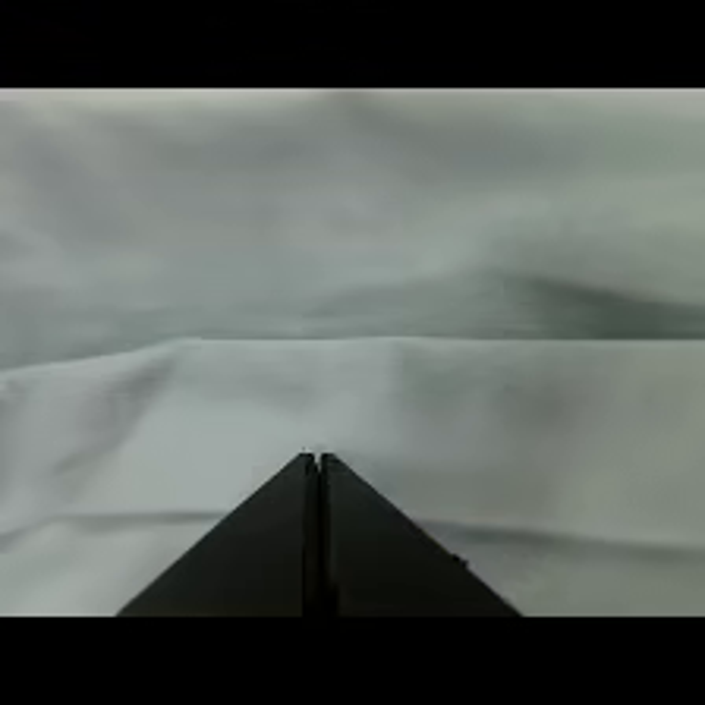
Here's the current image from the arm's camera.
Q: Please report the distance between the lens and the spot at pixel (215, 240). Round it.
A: 21 cm or so.
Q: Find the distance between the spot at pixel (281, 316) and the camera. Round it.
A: 23 cm or so.
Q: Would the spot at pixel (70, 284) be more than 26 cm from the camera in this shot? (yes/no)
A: no
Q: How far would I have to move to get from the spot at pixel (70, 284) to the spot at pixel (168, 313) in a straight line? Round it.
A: ~3 cm
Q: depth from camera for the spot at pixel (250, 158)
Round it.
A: 22 cm from the camera.
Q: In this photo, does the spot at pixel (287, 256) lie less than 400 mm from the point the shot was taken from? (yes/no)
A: yes
